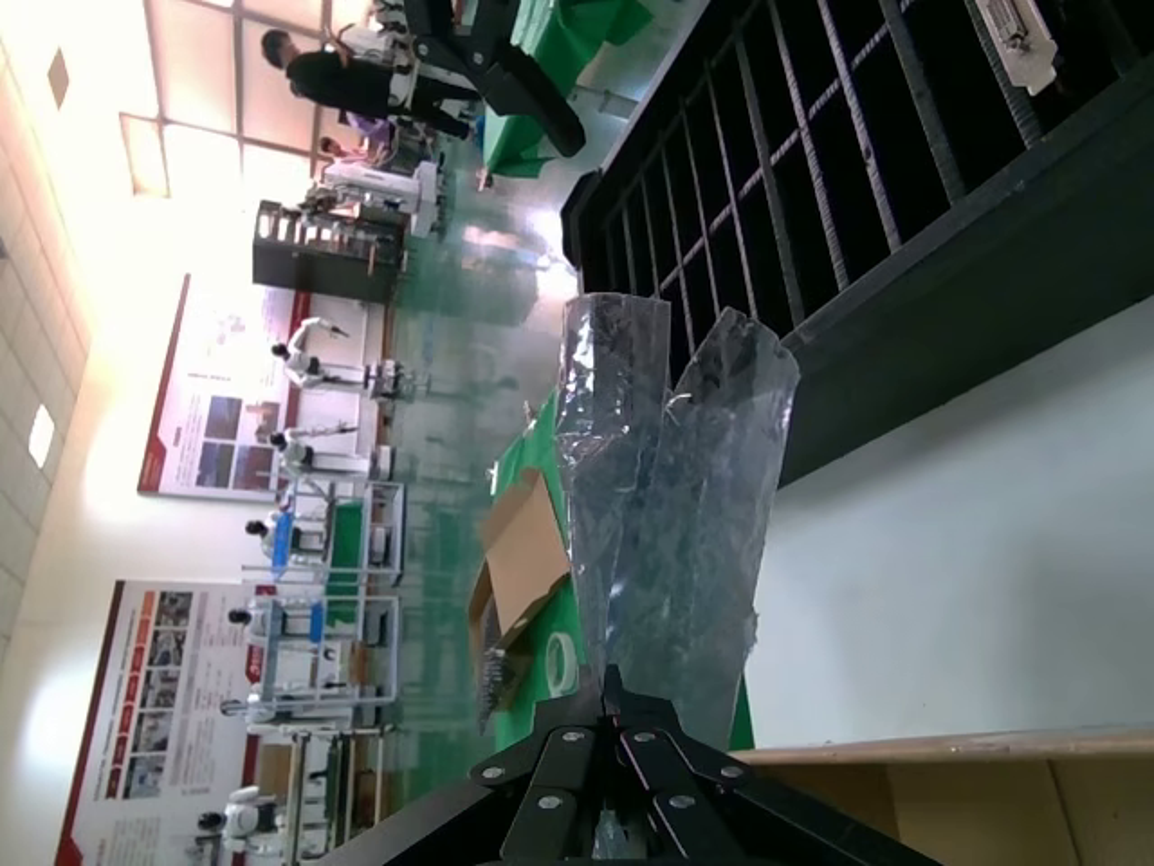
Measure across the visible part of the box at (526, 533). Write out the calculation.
True size ≈ 30.7 cm
Edges: (511, 647), (535, 470)
Size in the image = √((535 - 511)² + (647 - 470)²) = 179 px
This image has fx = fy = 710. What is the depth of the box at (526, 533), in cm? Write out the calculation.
Depth = focal length × true size / size in the image = 710 × 30.7 / 179 = 121.8 cm
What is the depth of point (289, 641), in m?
6.307
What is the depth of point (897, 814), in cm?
46.7
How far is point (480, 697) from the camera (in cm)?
130.2
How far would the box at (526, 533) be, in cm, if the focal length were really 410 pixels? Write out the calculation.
Depth = focal length × true size / size in the image = 410 × 30.7 / 179 = 70.3 cm
